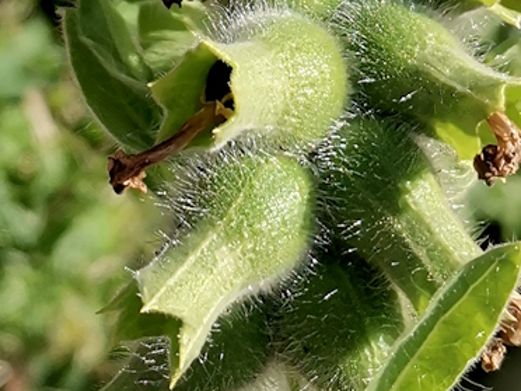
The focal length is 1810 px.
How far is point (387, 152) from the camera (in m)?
0.171
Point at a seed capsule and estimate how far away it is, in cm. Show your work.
Location: (230, 245)
Edges: (171, 377), (294, 161)
Size in pixels = √((294 - 171)² + (377 - 161)²) = 249 px
True size ≈ 2.2 cm
Depth = focal length × true size / size in pixels = 1810 × 2.2 / 249 = 16.0 cm
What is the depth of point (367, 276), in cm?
17.4
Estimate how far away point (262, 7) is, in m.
0.170
